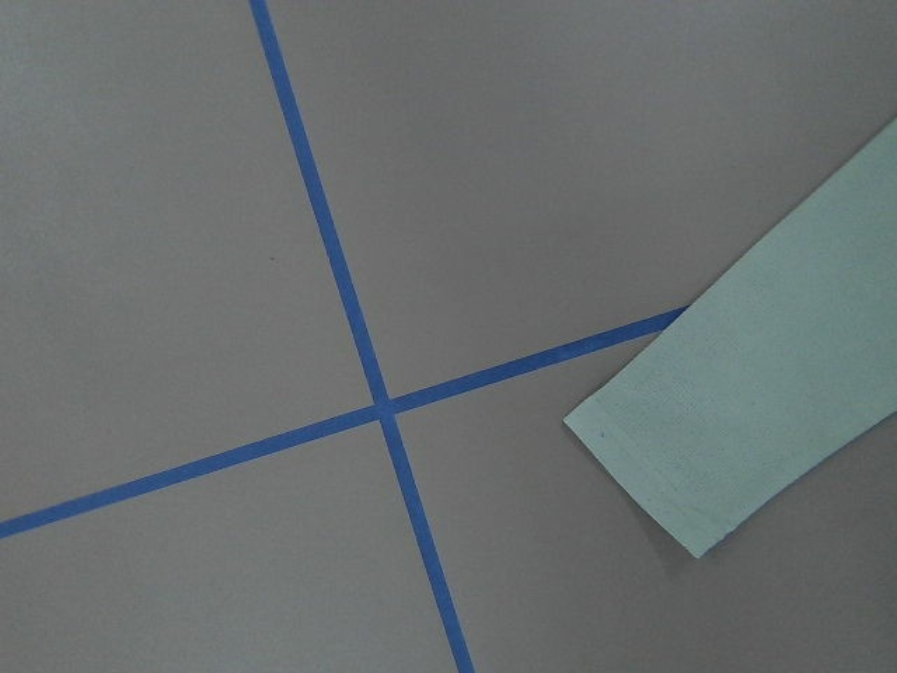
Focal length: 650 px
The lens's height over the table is 41.6 cm.
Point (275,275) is 0.0 cm above the table.
